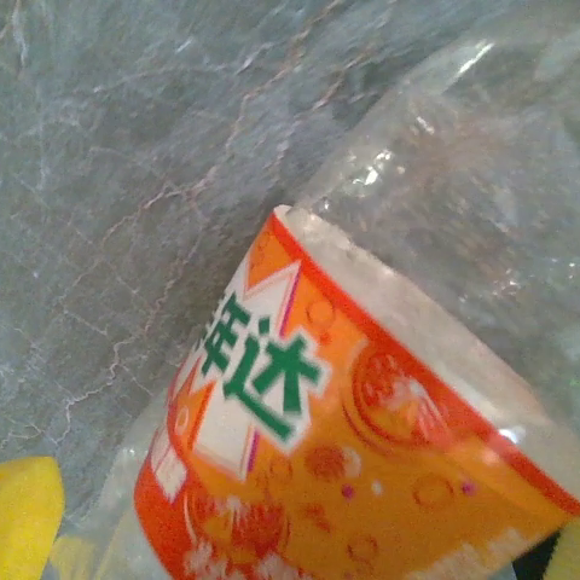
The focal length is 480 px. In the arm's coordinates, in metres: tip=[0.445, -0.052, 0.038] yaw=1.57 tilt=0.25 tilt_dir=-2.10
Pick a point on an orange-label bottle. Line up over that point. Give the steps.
Orange-label bottle: pixel (347, 447)
Where the gripper would land: (274, 467)
Gap right in the image ≈ 0.015 m
Gap up in the image ≈ 0.021 m
Image right, in the arm's axes = (cos(yaw), sin(yaw)) = (cos(1.57), sin(1.57)) = (0.001, 1.000)
Image up, in the arm's axes = (-sin(yaw), cos(yaw)) = (-1.000, 0.001)
Move = gap right × image right + gap up × image up = 0.015 × (0.001, 1.000) + 0.021 × (-1.000, 0.001) = (-0.021, 0.015) m
Goal = tip + move = (0.445, -0.052) + (-0.021, 0.015) = (0.424, -0.037) m
Distance to move = √((-0.021)² + 0.015²) = 0.026 m
Lined up to begin with (within 0.02 m)? 0.026 ≥ 0.02, so no
